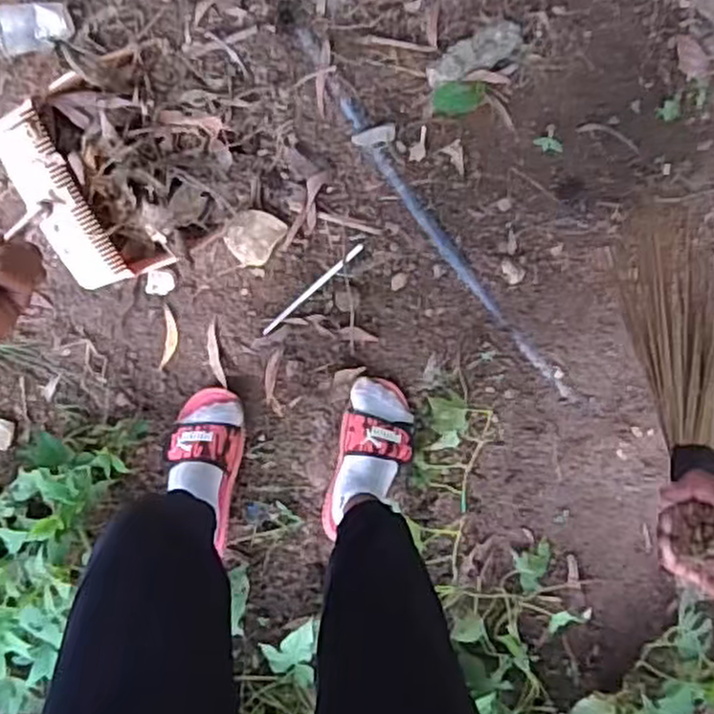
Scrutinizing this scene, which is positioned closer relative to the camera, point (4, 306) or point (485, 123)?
point (4, 306)

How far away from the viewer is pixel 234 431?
111.8 centimetres

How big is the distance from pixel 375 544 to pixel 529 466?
404 millimetres

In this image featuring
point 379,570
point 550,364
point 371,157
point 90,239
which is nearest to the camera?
point 379,570

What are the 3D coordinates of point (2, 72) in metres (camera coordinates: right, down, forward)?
(-0.485, -0.390, 1.029)

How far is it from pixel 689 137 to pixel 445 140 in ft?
1.259

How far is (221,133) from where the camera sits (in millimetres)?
1045

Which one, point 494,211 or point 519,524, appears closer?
point 494,211

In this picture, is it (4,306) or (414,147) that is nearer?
(4,306)

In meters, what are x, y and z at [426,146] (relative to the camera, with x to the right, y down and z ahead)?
(0.102, -0.310, 1.119)

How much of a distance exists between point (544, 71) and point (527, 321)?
37.4 cm

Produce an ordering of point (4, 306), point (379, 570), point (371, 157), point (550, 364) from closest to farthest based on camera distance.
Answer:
point (4, 306)
point (379, 570)
point (371, 157)
point (550, 364)

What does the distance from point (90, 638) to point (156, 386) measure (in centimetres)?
60.5

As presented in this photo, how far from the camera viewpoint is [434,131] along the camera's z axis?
1114 mm

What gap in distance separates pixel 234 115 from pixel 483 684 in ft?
3.129

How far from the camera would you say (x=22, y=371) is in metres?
1.131

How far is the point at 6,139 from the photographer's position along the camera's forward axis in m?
0.961

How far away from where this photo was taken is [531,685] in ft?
4.257

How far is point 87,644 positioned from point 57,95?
702 mm

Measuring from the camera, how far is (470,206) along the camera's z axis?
1.159 metres

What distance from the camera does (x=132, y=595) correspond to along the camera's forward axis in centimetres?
62.5

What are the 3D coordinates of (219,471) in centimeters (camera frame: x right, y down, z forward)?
(-19.9, 16.5, 110.2)

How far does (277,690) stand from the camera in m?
1.250
